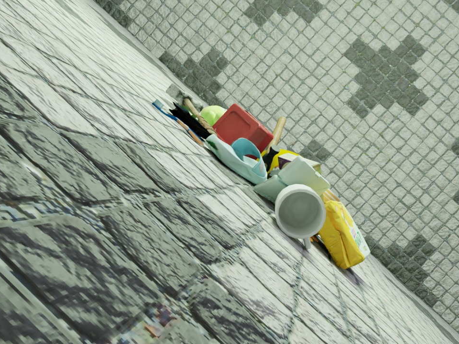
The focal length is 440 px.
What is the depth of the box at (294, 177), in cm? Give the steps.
Edge pixels: (267, 199), (312, 167)
Actual size parallel to the image plane ≈ 13.2 cm
Size in the image = sqrt((312 - 267)^2 + (199 - 167)^2) = 55 px
Distance from the camera = focal length * actual size / size in the image = 440 * 13.2 / 55 = 105.6 cm
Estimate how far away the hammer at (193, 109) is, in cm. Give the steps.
Edge pixels: (168, 87), (217, 134)
Actual size parallel to the image plane ≈ 19.3 cm
Size in the image = sqrt((217 - 168)^2 + (134 - 87)^2) = 68 px
Distance from the camera = focal length * actual size / size in the image = 440 * 19.3 / 68 = 124.9 cm
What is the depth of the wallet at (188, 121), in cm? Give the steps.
Edge pixels: (173, 102), (210, 134)
Actual size parallel to the image plane ≈ 11.3 cm
Size in the image = sqrt((210 - 173)^2 + (134 - 102)^2) = 49 px
Distance from the camera = focal length * actual size / size in the image = 440 * 11.3 / 49 = 101.5 cm
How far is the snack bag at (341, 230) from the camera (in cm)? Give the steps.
Edge pixels: (324, 202), (359, 263)
Actual size parallel to the image plane ≈ 17.2 cm
Size in the image = sqrt((359 - 324)^2 + (263 - 202)^2) = 70 px
Distance from the camera = focal length * actual size / size in the image = 440 * 17.2 / 70 = 108.1 cm
